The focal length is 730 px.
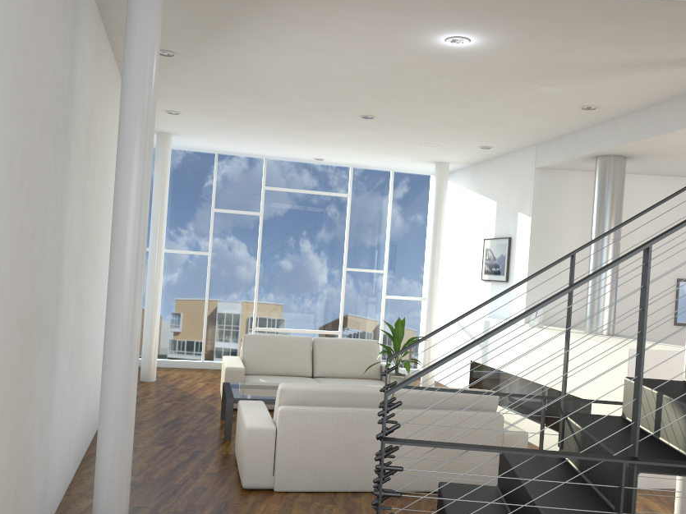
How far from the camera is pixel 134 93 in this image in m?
3.04

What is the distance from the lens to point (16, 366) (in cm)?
232

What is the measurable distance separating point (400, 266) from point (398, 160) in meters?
1.46

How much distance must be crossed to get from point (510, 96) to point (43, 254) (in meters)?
3.21

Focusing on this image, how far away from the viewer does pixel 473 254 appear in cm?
754

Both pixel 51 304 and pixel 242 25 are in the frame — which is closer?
pixel 51 304

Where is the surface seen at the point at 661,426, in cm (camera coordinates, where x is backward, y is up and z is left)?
(-257, -60, -114)

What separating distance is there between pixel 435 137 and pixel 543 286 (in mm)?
1609

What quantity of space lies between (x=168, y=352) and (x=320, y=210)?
2.35m

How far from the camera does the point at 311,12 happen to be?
348 centimetres

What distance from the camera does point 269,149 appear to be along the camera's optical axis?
301 inches

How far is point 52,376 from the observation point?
302cm

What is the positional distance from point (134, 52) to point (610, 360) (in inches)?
129

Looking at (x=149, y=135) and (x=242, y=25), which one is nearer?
(x=149, y=135)

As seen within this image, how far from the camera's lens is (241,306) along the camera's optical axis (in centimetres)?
825

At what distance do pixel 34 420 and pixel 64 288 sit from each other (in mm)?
685

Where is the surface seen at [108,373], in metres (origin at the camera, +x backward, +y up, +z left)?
(-3.03, -0.48, 0.97)

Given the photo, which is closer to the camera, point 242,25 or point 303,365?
point 242,25

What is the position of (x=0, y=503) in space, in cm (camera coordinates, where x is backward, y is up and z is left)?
(-222, -75, 104)

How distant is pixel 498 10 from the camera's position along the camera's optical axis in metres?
3.28

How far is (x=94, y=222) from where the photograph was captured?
4039 millimetres

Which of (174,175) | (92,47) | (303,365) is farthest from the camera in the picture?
(174,175)

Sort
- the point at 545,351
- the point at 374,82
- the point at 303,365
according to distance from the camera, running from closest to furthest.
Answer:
1. the point at 374,82
2. the point at 545,351
3. the point at 303,365
